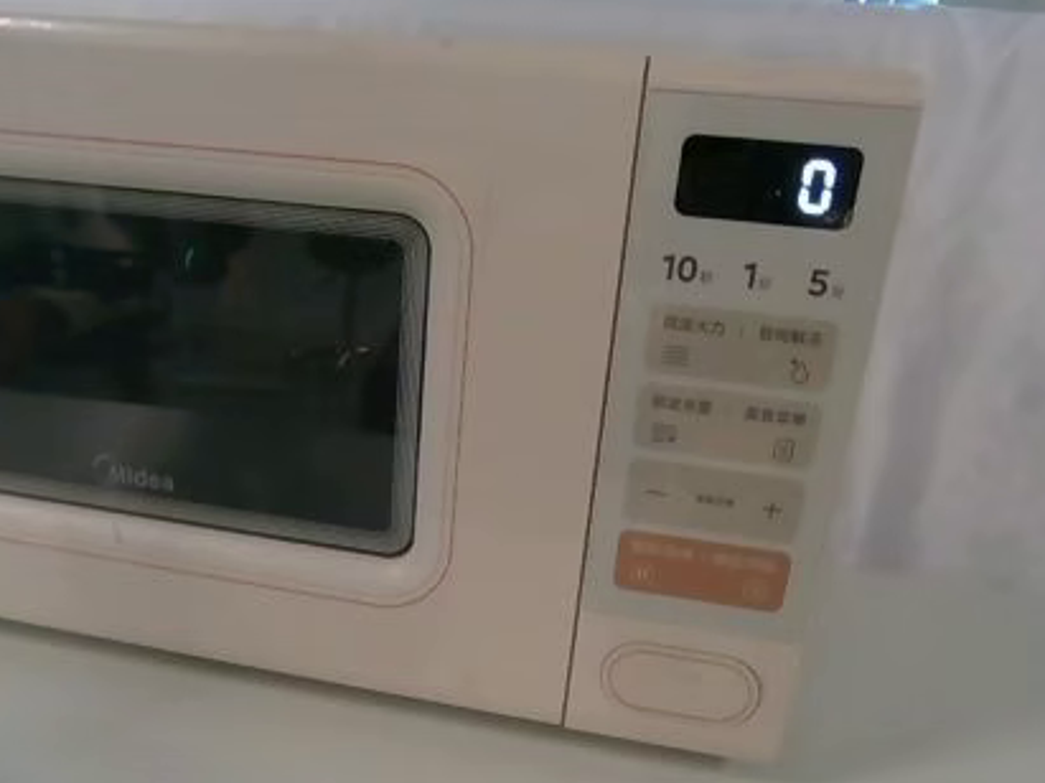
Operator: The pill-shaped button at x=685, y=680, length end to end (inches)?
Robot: 2.2
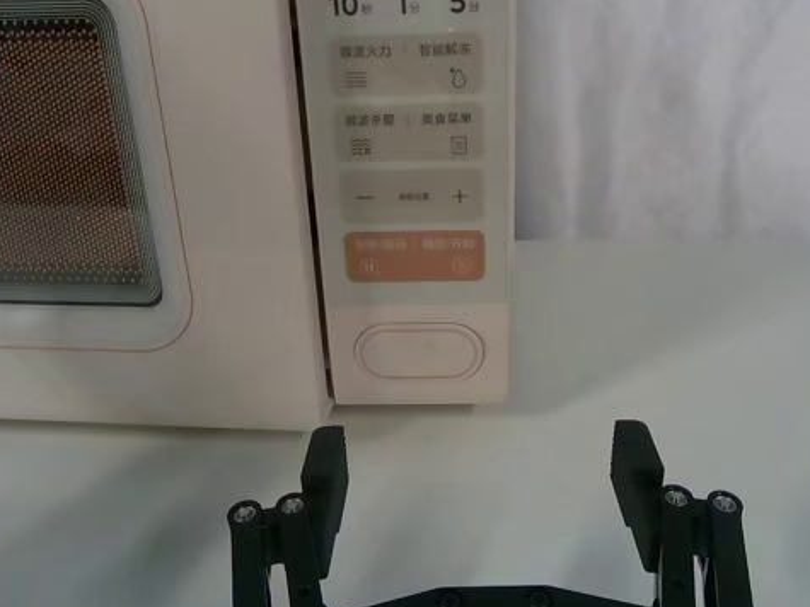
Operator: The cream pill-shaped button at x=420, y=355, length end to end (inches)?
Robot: 2.2
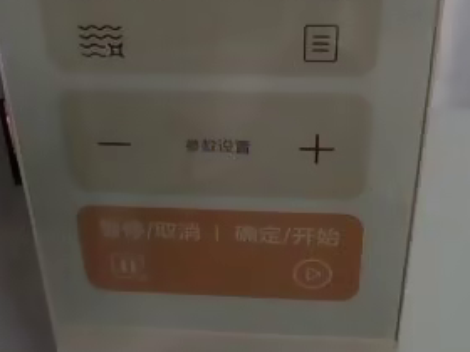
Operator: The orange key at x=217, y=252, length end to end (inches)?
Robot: 2.3
